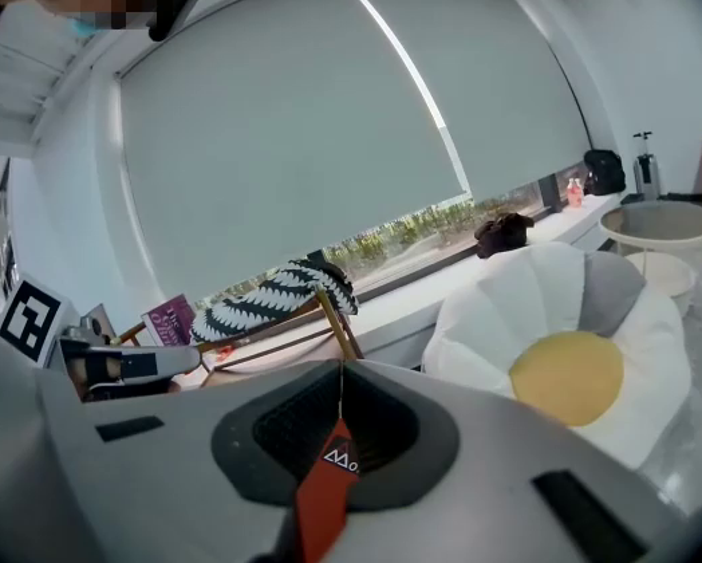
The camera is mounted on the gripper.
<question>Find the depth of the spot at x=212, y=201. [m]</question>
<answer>0.809</answer>
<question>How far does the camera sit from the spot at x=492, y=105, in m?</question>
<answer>0.765</answer>
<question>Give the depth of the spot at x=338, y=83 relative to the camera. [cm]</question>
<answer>70.3</answer>
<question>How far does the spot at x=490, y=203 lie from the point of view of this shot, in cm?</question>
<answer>110.7</answer>
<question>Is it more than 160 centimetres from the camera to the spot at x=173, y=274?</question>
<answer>No.</answer>
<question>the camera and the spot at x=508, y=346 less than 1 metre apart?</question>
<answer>Yes.</answer>
